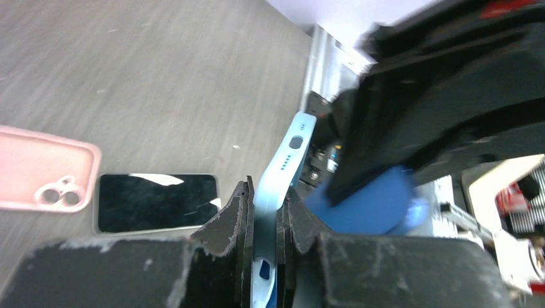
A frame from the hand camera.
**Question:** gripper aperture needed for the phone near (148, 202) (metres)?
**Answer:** 0.068 m

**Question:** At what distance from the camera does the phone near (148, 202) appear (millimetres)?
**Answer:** 331 mm

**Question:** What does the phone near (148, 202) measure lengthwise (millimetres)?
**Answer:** 143 mm

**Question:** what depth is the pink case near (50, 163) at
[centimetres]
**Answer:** 29.0 cm

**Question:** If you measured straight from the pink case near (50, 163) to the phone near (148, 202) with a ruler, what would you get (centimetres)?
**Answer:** 10.7 cm

